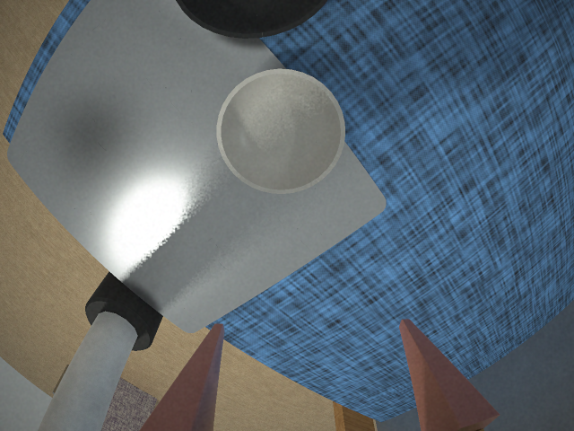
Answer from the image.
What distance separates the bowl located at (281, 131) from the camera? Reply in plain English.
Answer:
The photo places the bowl located at (281, 131) at a depth of 19.7 cm.
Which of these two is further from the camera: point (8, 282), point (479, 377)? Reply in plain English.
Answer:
Measured from the camera, the farther of point (8, 282) and point (479, 377) is point (8, 282).
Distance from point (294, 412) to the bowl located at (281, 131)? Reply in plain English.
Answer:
Point (294, 412) lies at a distance from the bowl located at (281, 131) of about 248.8 cm.
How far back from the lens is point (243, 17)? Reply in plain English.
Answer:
Along the camera's viewing axis, point (243, 17) is 15.7 cm out.
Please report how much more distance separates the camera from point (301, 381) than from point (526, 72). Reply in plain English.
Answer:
The camera's distance to point (301, 381) is greater than its distance to point (526, 72) by 17.7 cm.
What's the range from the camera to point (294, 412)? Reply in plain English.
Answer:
The depth of point (294, 412) is 201.8 cm.
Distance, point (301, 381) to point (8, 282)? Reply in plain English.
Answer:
Taking depth into account, point (301, 381) and point (8, 282) are 241.3 cm apart.
